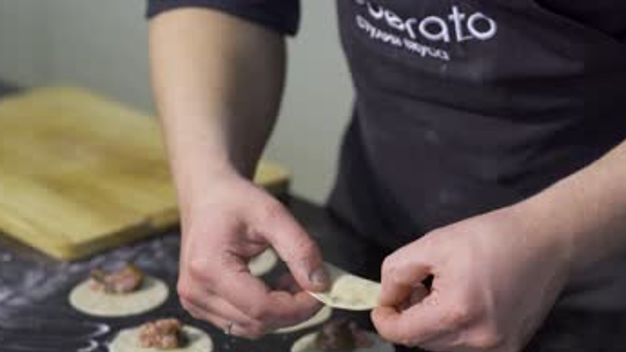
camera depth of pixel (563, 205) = 1.33 m.
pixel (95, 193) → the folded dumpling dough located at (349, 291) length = 0.43 m.
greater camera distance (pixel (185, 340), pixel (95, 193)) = Pixel (95, 193).
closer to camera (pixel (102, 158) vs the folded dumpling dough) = The folded dumpling dough.
